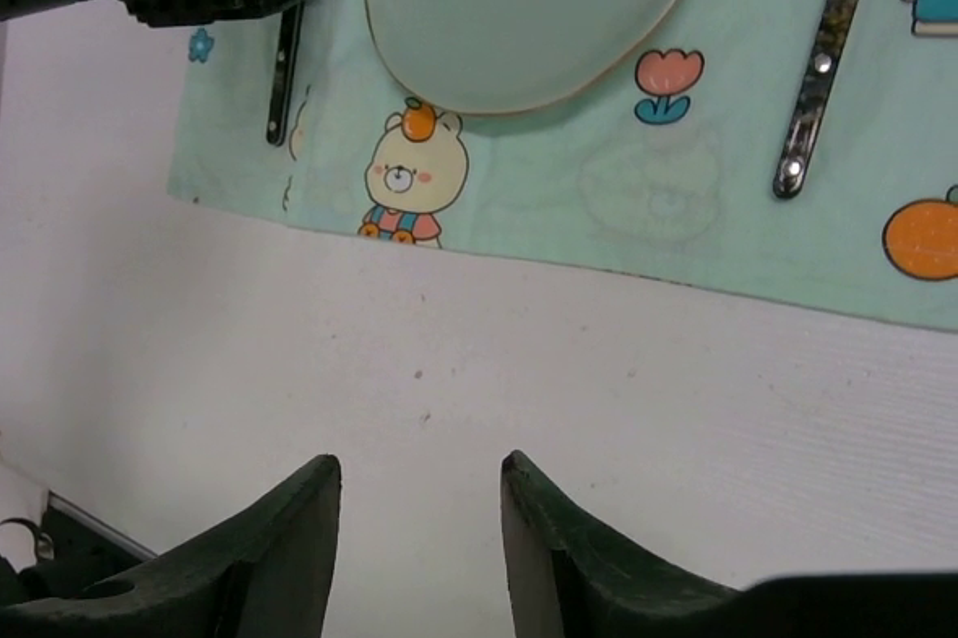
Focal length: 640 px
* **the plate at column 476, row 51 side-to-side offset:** 27 millimetres right.
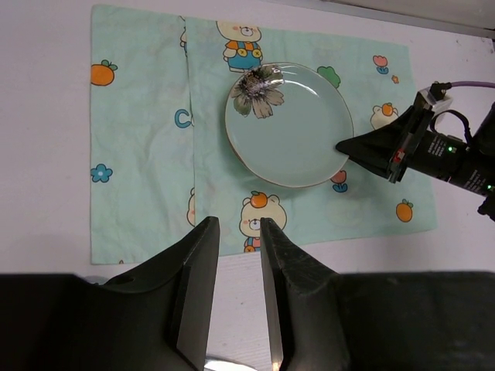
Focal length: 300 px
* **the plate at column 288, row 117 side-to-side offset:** 65 millimetres right.
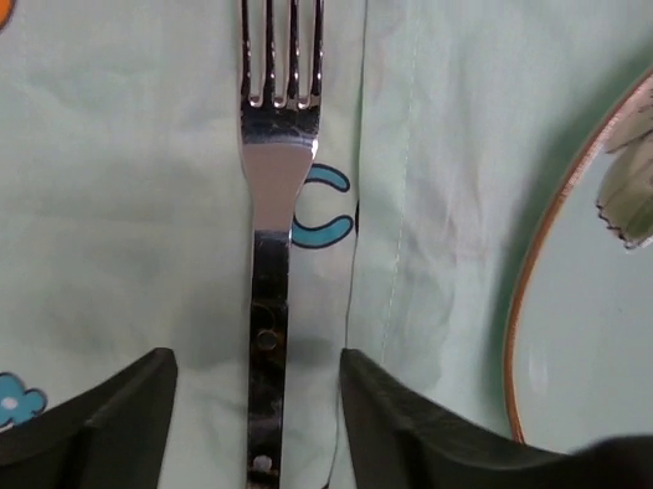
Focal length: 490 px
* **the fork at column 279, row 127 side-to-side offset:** 8 millimetres right.
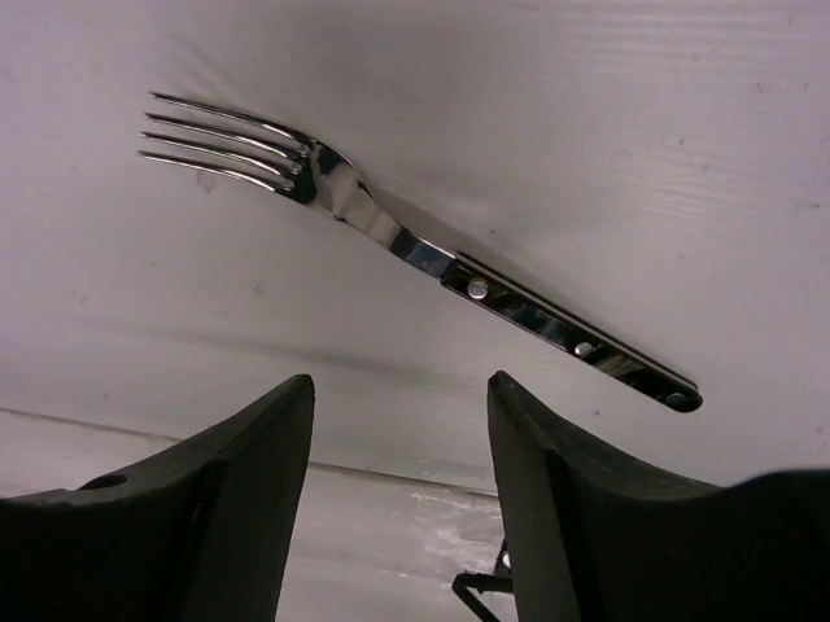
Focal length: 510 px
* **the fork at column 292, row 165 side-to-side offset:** 34 millimetres left.
